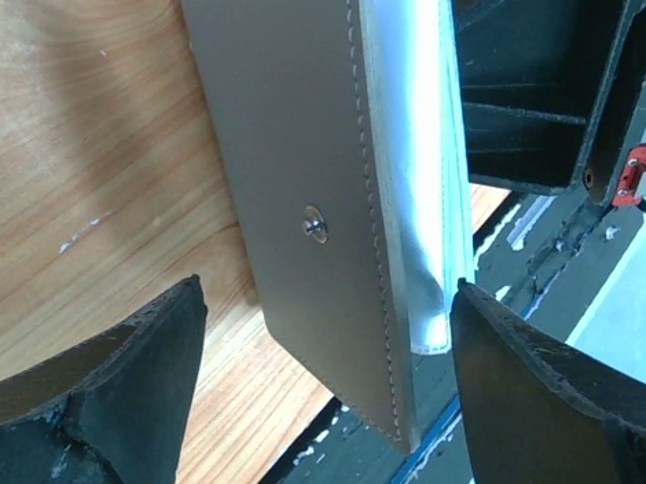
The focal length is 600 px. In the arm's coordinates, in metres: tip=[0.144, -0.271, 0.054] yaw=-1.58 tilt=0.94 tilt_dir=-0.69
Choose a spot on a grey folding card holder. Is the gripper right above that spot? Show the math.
Grey folding card holder: at (320, 35)
Where the gripper would land: (328, 292)
Offset right in the picture ≈ -0.016 m
Offset up in the picture ≈ 0.060 m
Picture right, in the arm's axes = (cos(yaw), sin(yaw)) = (cos(-1.58), sin(-1.58)) = (-0.009, -1.000)
Picture up, in the arm's axes = (-sin(yaw), cos(yaw)) = (1.000, -0.009)
Move = offset right × picture right + offset up × picture up = -0.016 × (-0.009, -1.000) + 0.060 × (1.000, -0.009) = (0.060, 0.015) m
New position = tip + move = (0.144, -0.271) + (0.060, 0.015) = (0.204, -0.256) m
Length of the move = √(0.060² + 0.015²) = 0.062 m
Lined up (within 0.02 m)? 0.062 ≥ 0.02, so no
